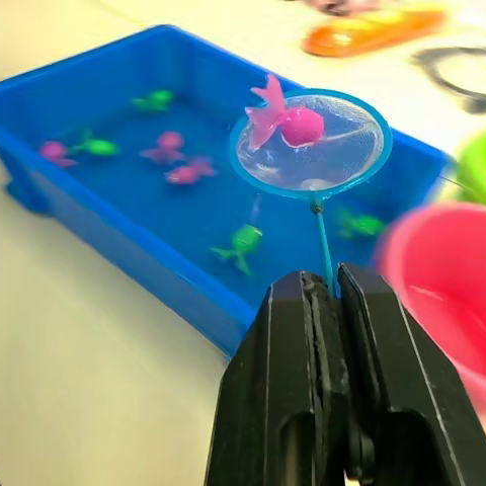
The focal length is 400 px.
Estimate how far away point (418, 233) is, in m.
0.226
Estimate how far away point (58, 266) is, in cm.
27.0
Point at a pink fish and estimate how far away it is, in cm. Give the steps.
Pixel: (286, 118)
Opposite edges: (247, 112), (310, 109)
Span in the image = sqrt((310 - 247)^2 + (112 - 109)^2) = 63 px
Actual span: about 3.1 cm
Depth = focal length * actual span / span in the image = 400 * 3.1 / 63 = 19.7 cm
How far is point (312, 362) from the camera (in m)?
0.062
